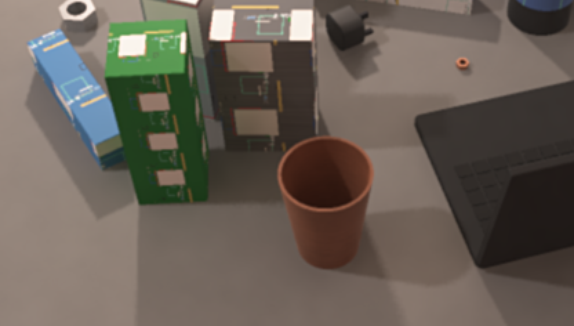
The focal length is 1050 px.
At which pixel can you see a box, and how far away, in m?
[157,109], 0.992 m

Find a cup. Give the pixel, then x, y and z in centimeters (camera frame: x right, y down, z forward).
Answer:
(326, 185), at (3.9, 2.3, 104.4)

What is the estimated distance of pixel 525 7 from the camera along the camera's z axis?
3.975 feet

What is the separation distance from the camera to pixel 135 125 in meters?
1.008

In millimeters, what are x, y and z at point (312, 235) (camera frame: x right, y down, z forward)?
(24, 68, 990)

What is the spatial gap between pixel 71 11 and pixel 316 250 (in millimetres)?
476

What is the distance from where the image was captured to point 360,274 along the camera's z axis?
1.038m

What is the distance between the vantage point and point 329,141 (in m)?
1.002

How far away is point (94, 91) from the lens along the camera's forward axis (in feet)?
3.778

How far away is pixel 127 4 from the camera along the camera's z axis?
130.1 cm

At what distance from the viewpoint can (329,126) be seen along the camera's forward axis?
3.810 feet

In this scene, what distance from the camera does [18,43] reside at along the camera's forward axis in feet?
4.157

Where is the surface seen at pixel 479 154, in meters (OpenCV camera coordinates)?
(0.204, -0.010, 1.111)

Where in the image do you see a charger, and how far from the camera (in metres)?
(347, 28), 1.205 metres
